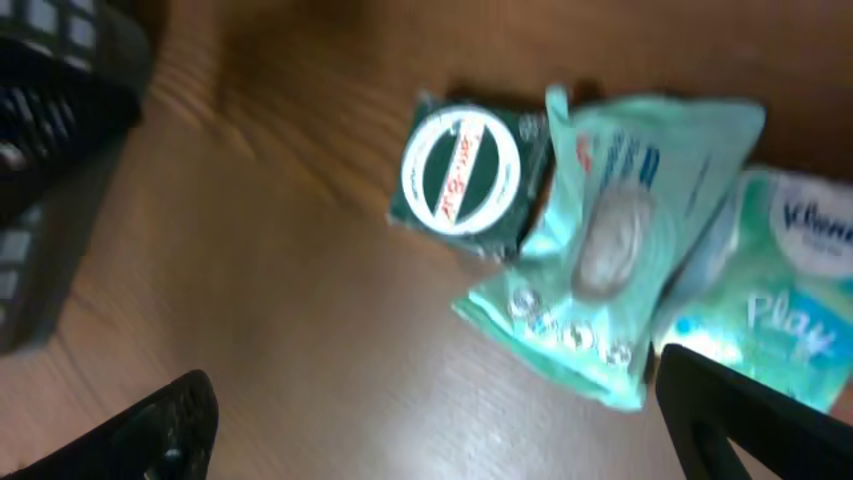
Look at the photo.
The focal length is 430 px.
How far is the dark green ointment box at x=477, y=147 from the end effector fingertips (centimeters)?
~12.5 centimetres
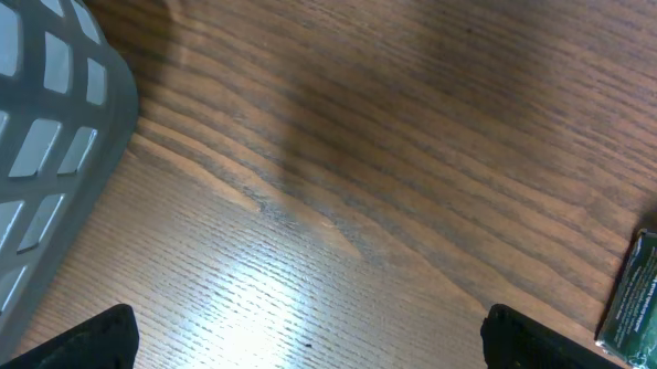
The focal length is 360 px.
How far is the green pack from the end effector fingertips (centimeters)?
~17.6 centimetres
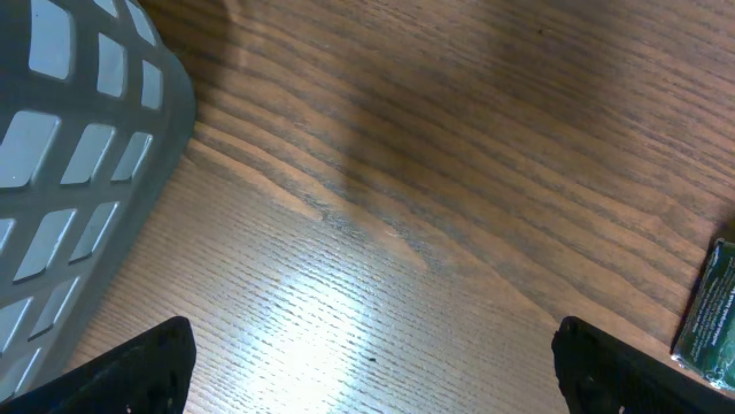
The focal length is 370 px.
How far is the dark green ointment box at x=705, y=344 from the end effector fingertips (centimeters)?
~17.6 centimetres
